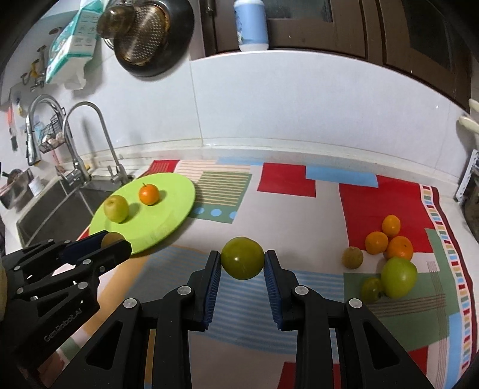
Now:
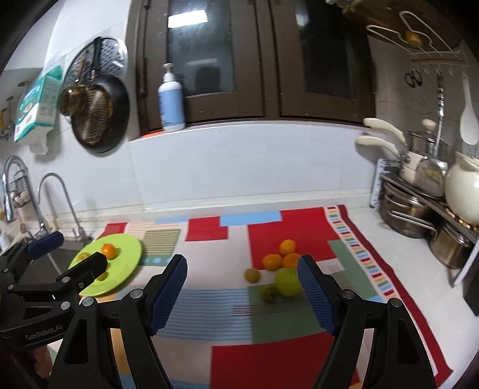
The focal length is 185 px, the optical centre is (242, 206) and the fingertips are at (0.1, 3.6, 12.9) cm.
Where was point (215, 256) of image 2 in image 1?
[300, 218]
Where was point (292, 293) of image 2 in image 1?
[400, 293]
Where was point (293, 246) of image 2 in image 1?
[398, 226]
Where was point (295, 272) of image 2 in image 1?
[412, 265]
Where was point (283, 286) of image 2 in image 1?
[393, 281]
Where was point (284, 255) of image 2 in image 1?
[390, 236]
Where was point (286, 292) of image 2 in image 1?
[394, 290]
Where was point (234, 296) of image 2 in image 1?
[325, 285]
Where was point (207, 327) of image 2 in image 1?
[282, 332]
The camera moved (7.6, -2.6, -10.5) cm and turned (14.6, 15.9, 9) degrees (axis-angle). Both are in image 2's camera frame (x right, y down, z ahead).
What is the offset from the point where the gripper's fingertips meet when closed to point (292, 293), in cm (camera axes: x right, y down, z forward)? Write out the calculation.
Match in image 1: (400, 293)
Lens distortion: too large to triangulate
Estimated depth ≈ 25.4 cm
Right of the camera ≈ 7.7 cm
Down from the camera ≈ 13.5 cm
Offset = (right, down, depth) - fingertips = (7.7, 13.5, 25.4) - (0.1, 3.6, 12.9) = (7.6, 9.9, 12.5) cm
Between the fingers? no
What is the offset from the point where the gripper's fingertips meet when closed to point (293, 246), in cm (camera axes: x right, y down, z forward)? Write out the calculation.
Match in image 1: (398, 226)
Lens distortion: too large to triangulate
Estimated depth ≈ 35.1 cm
Right of the camera ≈ 10.1 cm
Down from the camera ≈ 8.1 cm
Offset = (right, down, depth) - fingertips = (10.1, 8.1, 35.1) - (0.1, 3.6, 12.9) = (10.0, 4.5, 22.2) cm
Between the fingers? no
